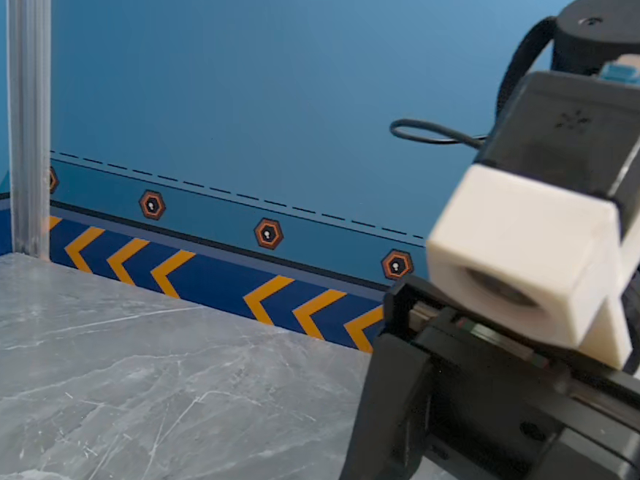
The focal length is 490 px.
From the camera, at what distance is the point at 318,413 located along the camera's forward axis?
0.52m

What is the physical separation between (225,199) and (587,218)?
68.2cm

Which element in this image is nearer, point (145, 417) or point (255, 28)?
point (145, 417)

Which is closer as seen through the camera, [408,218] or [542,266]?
[542,266]

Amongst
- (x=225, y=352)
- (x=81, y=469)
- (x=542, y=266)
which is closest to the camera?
(x=542, y=266)

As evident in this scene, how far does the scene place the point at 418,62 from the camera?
68.0cm

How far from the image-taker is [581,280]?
0.10m

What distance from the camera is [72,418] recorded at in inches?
16.44

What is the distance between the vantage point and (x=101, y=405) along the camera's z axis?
1.468 feet

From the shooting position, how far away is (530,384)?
6.17 inches

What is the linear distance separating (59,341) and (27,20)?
0.47 m

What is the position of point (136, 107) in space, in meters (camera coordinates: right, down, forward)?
(-0.284, -0.187, 0.747)

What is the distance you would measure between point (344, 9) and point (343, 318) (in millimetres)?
395

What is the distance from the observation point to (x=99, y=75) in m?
0.75

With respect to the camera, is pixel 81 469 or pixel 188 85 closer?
pixel 81 469

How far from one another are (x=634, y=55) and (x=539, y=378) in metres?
0.10

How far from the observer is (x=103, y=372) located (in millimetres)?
496

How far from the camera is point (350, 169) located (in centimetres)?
71.4

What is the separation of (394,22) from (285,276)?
0.35 m

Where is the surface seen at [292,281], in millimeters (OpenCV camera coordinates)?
(-46, 62, 751)

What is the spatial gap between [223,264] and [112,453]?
39.8cm

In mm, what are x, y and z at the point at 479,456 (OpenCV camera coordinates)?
(60, 77, 187)

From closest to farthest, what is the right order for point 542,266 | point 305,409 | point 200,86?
point 542,266, point 305,409, point 200,86
